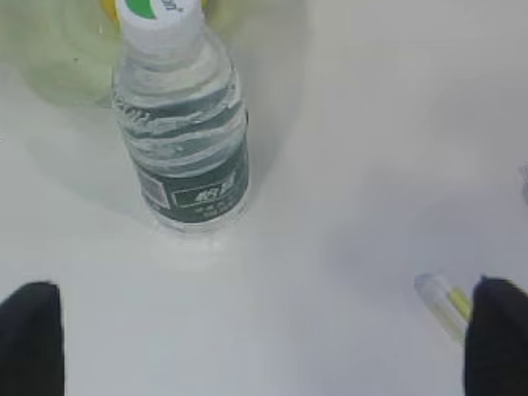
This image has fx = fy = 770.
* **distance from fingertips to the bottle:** 20.2 cm
